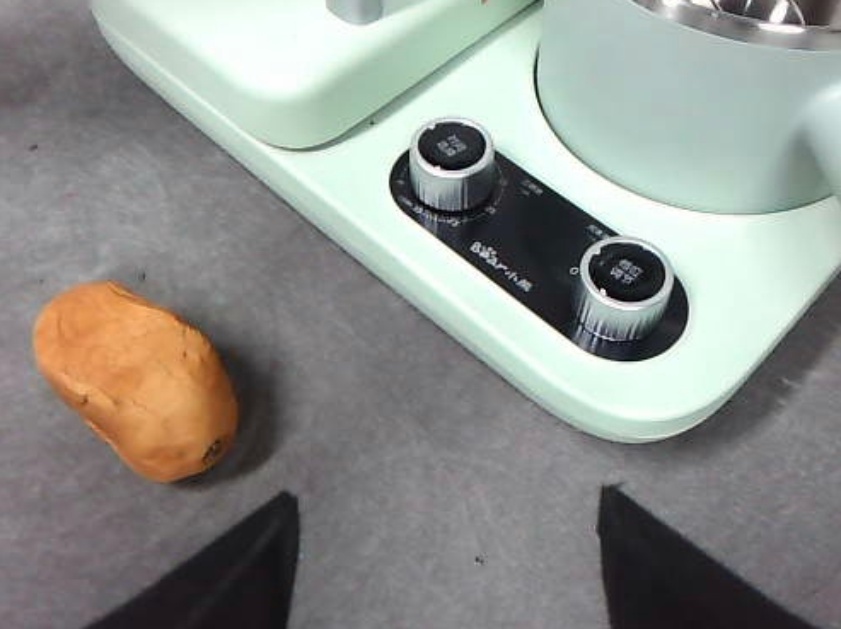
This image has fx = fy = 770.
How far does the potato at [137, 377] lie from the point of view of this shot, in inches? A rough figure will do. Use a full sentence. The range from the camera to the potato at [137, 377] is 11 in.
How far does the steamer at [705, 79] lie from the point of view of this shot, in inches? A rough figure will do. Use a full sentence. The range from the camera to the steamer at [705, 79] is 10 in.
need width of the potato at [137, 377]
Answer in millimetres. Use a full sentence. The physical width of the potato at [137, 377] comes out to 52 mm.
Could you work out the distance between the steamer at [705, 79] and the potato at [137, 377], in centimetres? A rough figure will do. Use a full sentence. In the real scene, the steamer at [705, 79] and the potato at [137, 377] are separated by 22 cm, point to point.
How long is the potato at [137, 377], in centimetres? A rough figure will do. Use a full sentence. At its longest, the potato at [137, 377] measures roughly 9 cm.
